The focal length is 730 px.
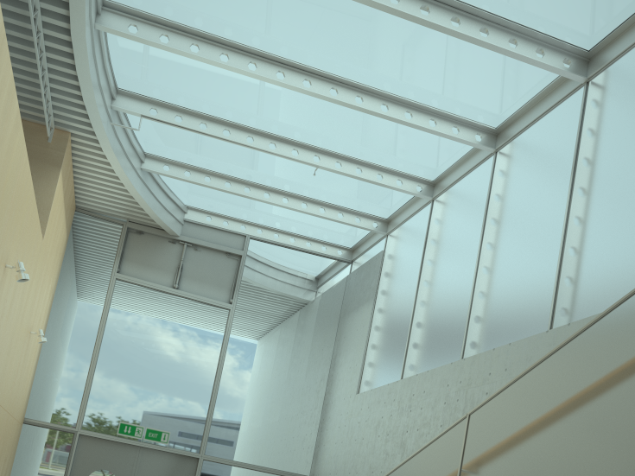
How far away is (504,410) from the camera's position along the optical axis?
3911 millimetres

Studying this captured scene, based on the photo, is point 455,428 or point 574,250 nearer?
point 455,428

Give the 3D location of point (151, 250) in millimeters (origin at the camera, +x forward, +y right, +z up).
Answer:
(12835, -2770, -248)

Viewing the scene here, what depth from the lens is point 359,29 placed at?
309 inches

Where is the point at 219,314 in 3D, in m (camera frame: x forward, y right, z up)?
(12.80, -1.68, -1.29)

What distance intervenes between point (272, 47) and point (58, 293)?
595 centimetres

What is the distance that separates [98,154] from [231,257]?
11.0 ft

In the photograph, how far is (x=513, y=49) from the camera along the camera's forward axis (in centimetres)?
740

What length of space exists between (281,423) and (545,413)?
9.43m

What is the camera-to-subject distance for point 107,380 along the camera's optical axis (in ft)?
39.0

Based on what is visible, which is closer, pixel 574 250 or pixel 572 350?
pixel 572 350

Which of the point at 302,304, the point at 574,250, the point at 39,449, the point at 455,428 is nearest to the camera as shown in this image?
the point at 455,428

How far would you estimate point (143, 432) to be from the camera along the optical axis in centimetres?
1179

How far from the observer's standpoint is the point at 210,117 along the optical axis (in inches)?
394

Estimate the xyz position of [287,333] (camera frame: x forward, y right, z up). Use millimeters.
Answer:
(13032, -542, -1659)

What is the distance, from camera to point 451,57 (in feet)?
26.3

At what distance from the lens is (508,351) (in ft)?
23.6

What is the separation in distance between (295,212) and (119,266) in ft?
9.90

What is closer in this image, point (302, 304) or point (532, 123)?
point (532, 123)

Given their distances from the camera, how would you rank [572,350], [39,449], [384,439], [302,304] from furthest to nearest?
[302,304], [39,449], [384,439], [572,350]

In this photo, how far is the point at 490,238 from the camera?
853 cm

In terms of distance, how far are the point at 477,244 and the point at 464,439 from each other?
4.81 m

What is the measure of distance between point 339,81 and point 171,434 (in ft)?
20.9
